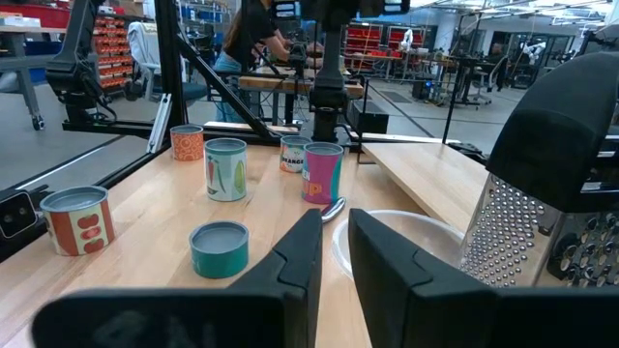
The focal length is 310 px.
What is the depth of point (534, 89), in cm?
16.8
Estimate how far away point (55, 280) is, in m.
0.316
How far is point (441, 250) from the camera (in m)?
0.366
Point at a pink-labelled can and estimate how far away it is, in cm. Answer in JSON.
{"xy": [316, 159], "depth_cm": 47.5}
